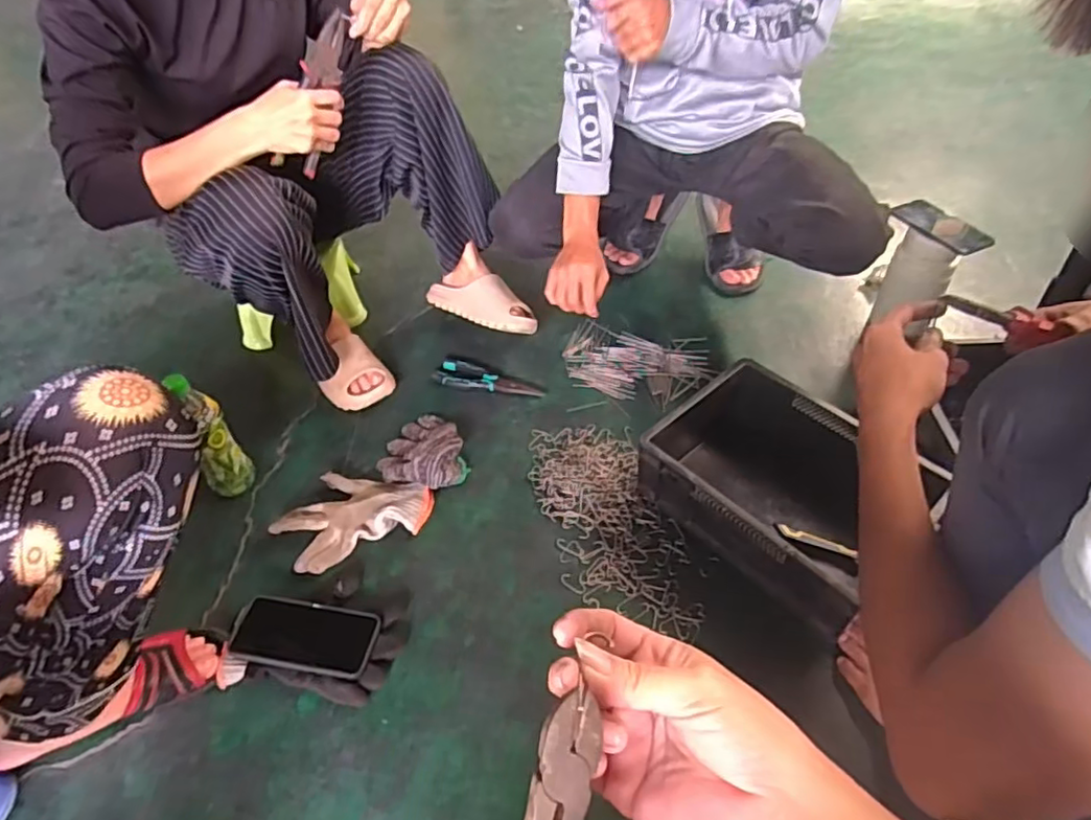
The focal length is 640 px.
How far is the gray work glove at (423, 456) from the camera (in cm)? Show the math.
Endpoints: (376, 469), (469, 469)
Real size ≈ 14.6 cm
Size in the image = 469 − 376 = 93 px
Distance from the camera = focal length × real size ÷ size in the image = 640 × 14.6 ÷ 93 = 100.5 cm
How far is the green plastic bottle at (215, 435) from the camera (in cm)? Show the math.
Endpoints: (180, 374), (236, 497)
Real size ≈ 19.7 cm
Size in the image = √((236 − 180)² + (497 − 374)²) = 135 px
Distance from the camera = focal length × real size ÷ size in the image = 640 × 19.7 ÷ 135 = 93.4 cm
